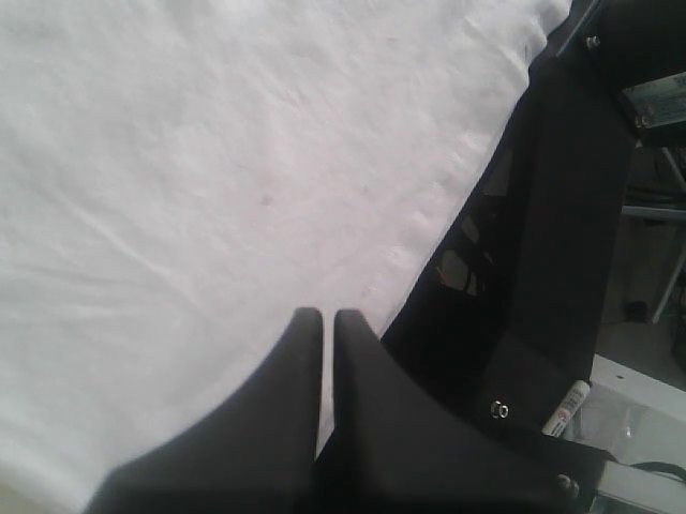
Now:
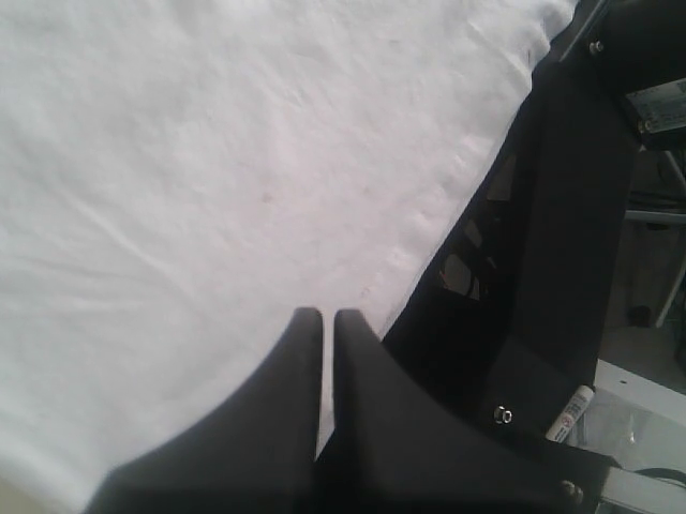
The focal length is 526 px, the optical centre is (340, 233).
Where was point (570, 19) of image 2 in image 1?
[567, 14]
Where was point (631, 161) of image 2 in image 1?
[628, 155]
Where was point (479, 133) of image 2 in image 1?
[477, 129]
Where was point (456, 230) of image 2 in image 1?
[454, 228]
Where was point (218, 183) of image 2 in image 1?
[217, 187]
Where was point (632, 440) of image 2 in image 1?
[628, 434]
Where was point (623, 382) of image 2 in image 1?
[619, 377]
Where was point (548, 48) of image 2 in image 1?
[545, 43]
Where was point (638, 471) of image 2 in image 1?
[634, 465]
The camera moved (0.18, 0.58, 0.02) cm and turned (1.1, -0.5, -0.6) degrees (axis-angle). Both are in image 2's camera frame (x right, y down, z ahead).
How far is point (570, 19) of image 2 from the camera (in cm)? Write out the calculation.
Match in image 1: (567, 14)
Lens distortion: small
With the camera's turn undone = (567, 14) rotated by (-1.1, 0.5, 0.6) degrees = (573, 27)
Parallax in y = 27 - 19 = 8 px, too small to triangulate
Depth ~ 37.8 cm
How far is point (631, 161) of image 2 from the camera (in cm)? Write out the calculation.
Match in image 1: (628, 155)
Lens distortion: small
With the camera's turn undone = (628, 155) rotated by (-1.1, 0.5, 0.6) degrees = (634, 168)
Parallax in y = 168 - 161 = 7 px, too small to triangulate
Depth ~ 38.9 cm
